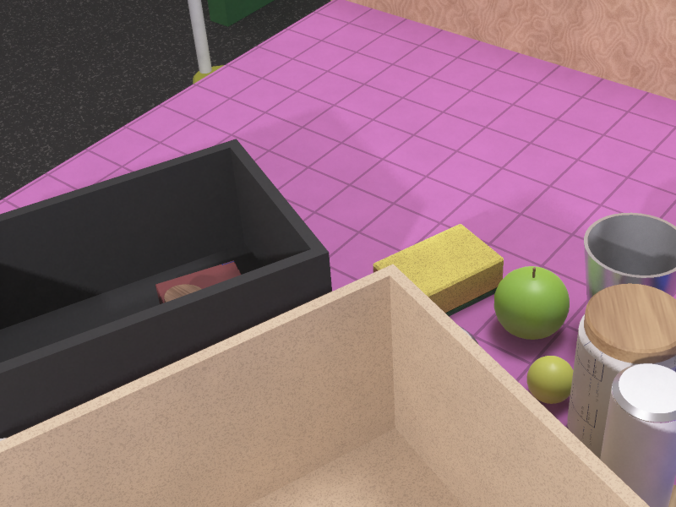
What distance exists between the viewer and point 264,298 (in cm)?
83.3

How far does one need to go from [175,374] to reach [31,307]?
34.6 cm

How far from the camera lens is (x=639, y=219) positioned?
2.905 ft

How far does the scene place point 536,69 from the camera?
1.280 meters

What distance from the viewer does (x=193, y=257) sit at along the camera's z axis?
40.19 inches

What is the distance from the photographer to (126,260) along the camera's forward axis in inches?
38.78

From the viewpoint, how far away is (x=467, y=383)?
0.689 m

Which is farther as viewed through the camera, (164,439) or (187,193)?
(187,193)

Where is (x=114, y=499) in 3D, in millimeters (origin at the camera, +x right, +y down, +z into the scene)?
(-155, 171, 705)

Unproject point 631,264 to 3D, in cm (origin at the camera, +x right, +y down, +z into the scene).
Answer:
(26.3, 1.0, 91.1)

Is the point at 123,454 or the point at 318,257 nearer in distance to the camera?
the point at 123,454

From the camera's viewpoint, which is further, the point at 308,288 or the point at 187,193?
the point at 187,193

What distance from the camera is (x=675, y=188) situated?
107.3cm

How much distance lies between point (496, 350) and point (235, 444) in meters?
0.276

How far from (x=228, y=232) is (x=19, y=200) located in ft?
0.876

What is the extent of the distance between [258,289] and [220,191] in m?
0.196

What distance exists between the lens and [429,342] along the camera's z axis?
71.8 centimetres
